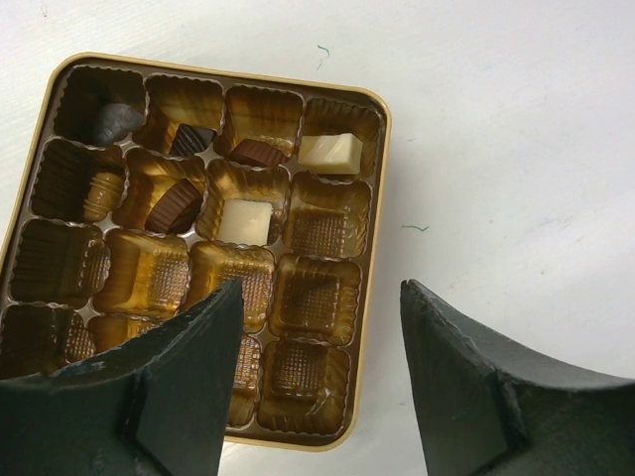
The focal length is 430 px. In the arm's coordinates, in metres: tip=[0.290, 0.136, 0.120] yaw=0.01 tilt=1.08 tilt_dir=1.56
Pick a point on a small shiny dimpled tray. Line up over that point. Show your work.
Small shiny dimpled tray: pixel (202, 182)
Going straight down, the gripper lands at: (315, 301)
Offset right in the image ≈ -0.064 m
Offset up in the image ≈ 0.065 m
Image right, in the arm's axes = (cos(yaw), sin(yaw)) = (cos(0.01), sin(0.01)) = (1.000, 0.010)
Image up, in the arm's axes = (-sin(yaw), cos(yaw)) = (-0.010, 1.000)
Move = offset right · image right + offset up · image up = -0.064 · (1.000, 0.010) + 0.065 · (-0.010, 1.000) = (-0.065, 0.064) m
Target = tip + move = (0.290, 0.136) + (-0.065, 0.064) = (0.225, 0.200) m
Distance to move = √((-0.065)² + 0.064²) = 0.091 m
Lined up already (within 0.02 m)? 0.091 ≥ 0.02, so no
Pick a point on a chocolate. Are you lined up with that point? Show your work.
Chocolate: pixel (174, 213)
Going straight down, the gripper lands at: (315, 301)
Offset right in the image ≈ -0.079 m
Offset up in the image ≈ 0.047 m
Image right, in the arm's axes = (cos(yaw), sin(yaw)) = (cos(0.01), sin(0.01)) = (1.000, 0.010)
Image up, in the arm's axes = (-sin(yaw), cos(yaw)) = (-0.010, 1.000)
Move = offset right · image right + offset up · image up = -0.079 · (1.000, 0.010) + 0.047 · (-0.010, 1.000) = (-0.079, 0.046) m
Target = tip + move = (0.290, 0.136) + (-0.079, 0.046) = (0.211, 0.182) m
Distance to move = √((-0.079)² + 0.046²) = 0.091 m
Lined up (within 0.02 m)? 0.091 ≥ 0.02, so no
